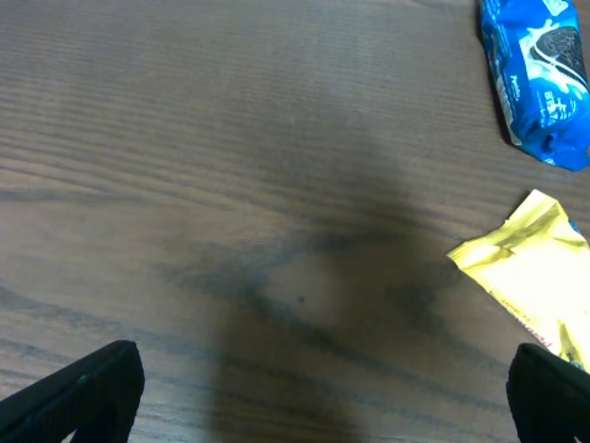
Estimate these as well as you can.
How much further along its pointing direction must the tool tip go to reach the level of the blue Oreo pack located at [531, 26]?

19.2 cm or so.

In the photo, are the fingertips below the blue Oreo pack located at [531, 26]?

Yes.

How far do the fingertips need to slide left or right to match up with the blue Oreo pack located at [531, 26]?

Roughly 12.5 cm to the right.

